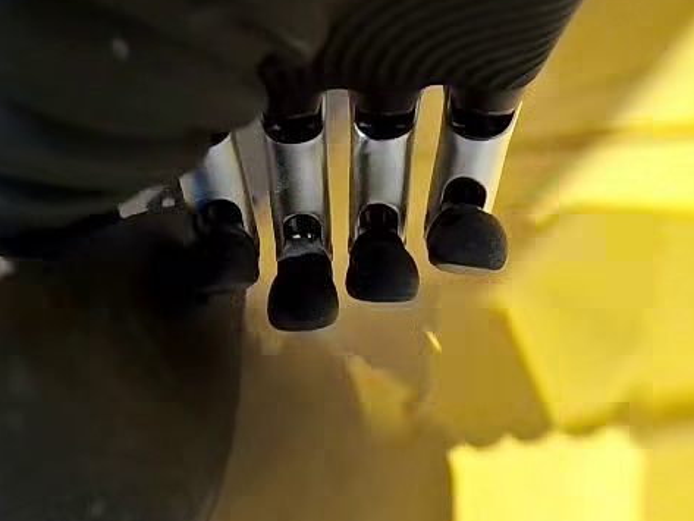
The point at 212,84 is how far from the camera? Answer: The depth is 6.3 cm.
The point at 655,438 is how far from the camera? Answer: The depth is 14.2 cm.
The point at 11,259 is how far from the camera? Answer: The depth is 7.3 cm.
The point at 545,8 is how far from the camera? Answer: The depth is 7.2 cm.
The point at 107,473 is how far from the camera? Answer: The depth is 6.6 cm.
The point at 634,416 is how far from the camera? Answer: The depth is 14.8 cm.
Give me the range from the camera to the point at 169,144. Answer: 6.9 cm from the camera.
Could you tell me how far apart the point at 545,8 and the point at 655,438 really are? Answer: I'd say 13.5 cm.
